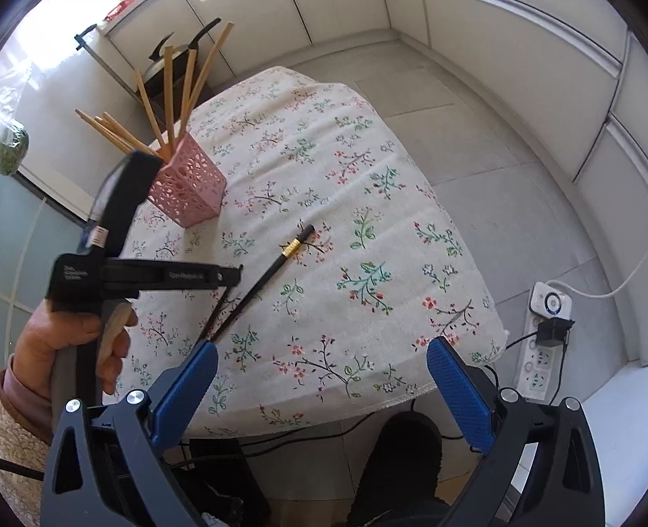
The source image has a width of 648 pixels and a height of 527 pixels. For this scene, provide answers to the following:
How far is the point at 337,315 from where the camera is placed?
22.0 cm

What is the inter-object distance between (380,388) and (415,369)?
31mm

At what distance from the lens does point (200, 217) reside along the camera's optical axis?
312 mm

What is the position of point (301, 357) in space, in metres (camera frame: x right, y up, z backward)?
(-0.019, -0.081, -0.213)

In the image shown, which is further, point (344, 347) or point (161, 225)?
point (161, 225)

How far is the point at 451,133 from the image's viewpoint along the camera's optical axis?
23.25 inches

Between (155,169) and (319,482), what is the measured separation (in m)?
0.545

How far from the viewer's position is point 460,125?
594 millimetres

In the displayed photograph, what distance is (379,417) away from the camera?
1.313 feet

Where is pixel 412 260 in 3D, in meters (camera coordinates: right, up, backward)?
(0.077, 0.003, -0.218)

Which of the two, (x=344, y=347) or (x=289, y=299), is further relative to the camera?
(x=289, y=299)

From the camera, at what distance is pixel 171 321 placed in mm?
273

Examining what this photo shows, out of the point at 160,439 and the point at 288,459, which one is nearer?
the point at 160,439

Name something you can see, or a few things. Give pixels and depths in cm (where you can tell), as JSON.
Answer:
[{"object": "wok", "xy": [178, 53]}, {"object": "dark slipper", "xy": [394, 467]}, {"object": "holder", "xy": [187, 188], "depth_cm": 26.2}, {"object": "power strip", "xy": [536, 369], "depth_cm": 31.1}, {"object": "black chopsticks", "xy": [276, 265], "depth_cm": 25.4}]

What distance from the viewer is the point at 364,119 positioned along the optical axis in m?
0.308

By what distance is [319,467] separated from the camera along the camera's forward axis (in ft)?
1.257

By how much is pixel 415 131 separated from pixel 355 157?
473mm

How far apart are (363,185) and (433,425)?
399 mm
